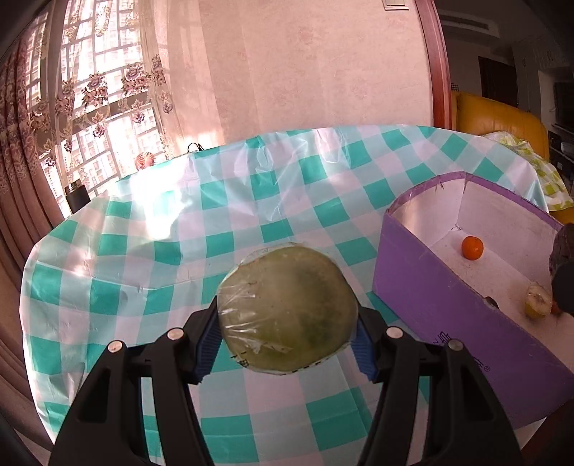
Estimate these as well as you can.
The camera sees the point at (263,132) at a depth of 997 millimeters.
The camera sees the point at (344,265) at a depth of 321 millimeters.
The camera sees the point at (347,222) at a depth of 409 millimeters.
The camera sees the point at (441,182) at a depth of 273 millimeters.
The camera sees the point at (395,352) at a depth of 64 millimeters.
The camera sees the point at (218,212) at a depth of 440 millimeters.
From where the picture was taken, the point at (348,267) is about 315 millimeters away.
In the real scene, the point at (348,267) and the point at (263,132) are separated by 901 millimeters, point to point.
